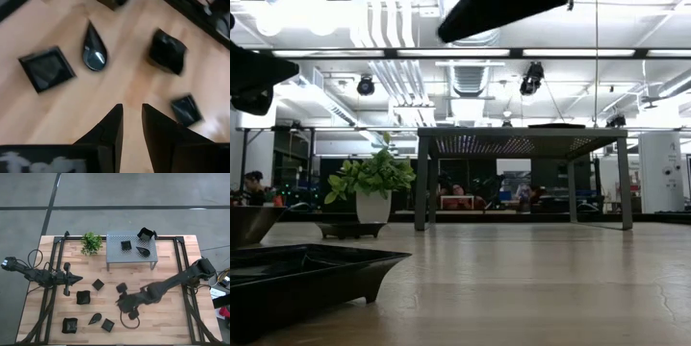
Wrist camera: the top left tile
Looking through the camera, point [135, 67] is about 312 mm away.
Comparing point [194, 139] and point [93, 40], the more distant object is point [93, 40].
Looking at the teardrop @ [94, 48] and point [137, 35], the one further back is point [137, 35].
